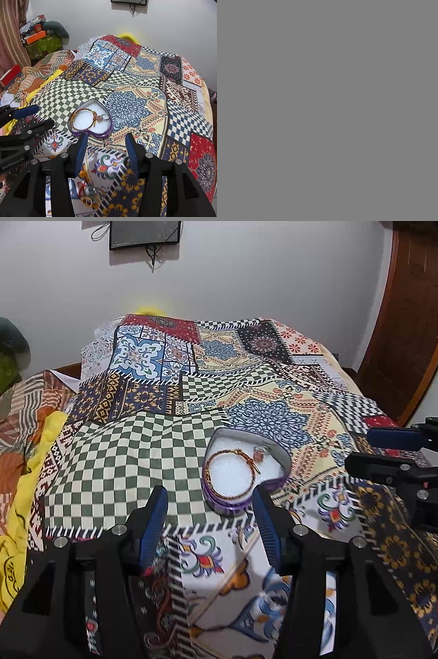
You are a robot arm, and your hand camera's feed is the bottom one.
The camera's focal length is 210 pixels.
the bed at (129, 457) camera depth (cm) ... 23.1
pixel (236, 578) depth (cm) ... 15.7
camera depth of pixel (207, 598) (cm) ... 14.0
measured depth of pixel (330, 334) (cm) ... 149.2
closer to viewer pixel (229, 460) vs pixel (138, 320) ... pixel (229, 460)
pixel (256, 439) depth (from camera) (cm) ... 24.4
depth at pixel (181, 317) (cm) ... 114.7
